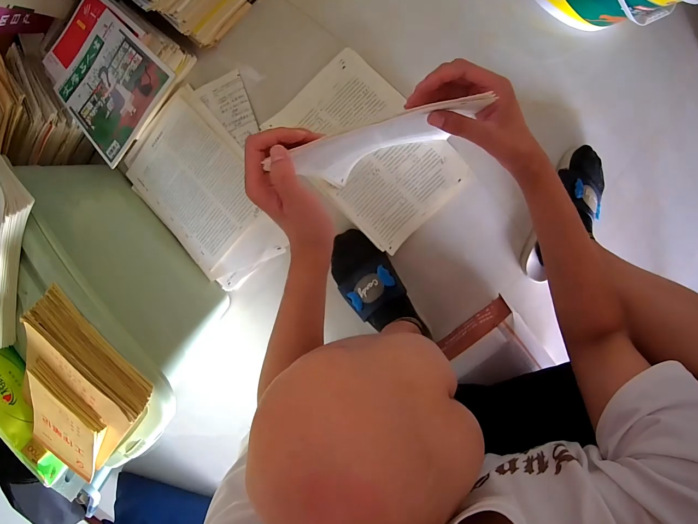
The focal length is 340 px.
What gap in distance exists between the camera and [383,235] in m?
0.58

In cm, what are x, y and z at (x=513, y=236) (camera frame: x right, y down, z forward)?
(31.6, -5.1, 59.0)

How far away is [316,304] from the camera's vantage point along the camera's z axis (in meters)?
0.38

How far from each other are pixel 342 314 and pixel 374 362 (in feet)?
1.57

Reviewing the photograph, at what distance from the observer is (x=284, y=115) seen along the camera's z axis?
0.55 metres

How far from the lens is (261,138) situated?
27.9cm

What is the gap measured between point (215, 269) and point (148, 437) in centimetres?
35.6

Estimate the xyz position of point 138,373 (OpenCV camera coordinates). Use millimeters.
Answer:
(-248, 131, 324)

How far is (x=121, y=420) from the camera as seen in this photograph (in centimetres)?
29.3

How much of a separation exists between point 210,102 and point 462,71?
0.48 m

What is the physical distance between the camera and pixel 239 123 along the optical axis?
0.56 metres

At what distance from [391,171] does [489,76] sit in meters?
0.31

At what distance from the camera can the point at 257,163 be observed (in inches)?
11.23

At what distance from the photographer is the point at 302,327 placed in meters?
0.37

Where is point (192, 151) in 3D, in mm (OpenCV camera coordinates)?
(-302, -215, 574)

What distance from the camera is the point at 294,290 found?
1.187 feet
